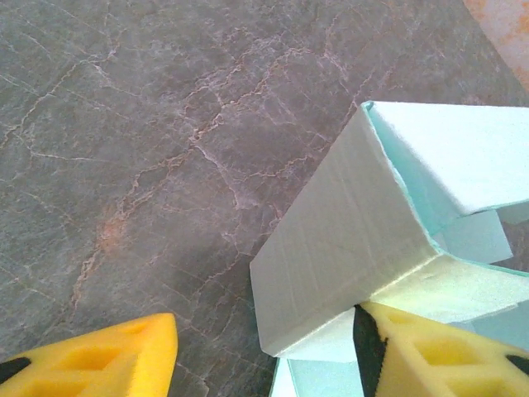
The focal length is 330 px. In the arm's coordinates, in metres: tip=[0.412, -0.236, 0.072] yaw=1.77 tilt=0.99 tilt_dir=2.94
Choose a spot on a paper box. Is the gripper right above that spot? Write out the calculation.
Paper box: pixel (347, 241)
Going straight down, the gripper lands at: (199, 329)
Gap right in the image ≈ 0.015 m
Gap up in the image ≈ 0.019 m
Image right, in the arm's axes = (cos(yaw), sin(yaw)) = (cos(1.77), sin(1.77)) = (-0.198, 0.980)
Image up, in the arm's axes = (-sin(yaw), cos(yaw)) = (-0.980, -0.198)
Move = gap right * image right + gap up * image up = 0.015 * (-0.198, 0.980) + 0.019 * (-0.980, -0.198) = (-0.022, 0.011) m
Target = tip + move = (0.412, -0.236) + (-0.022, 0.011) = (0.390, -0.225) m
Length of the move = sqrt((-0.022)^2 + 0.011^2) = 0.025 m
Lined up (within 0.02 m)? 0.025 >= 0.02, so no
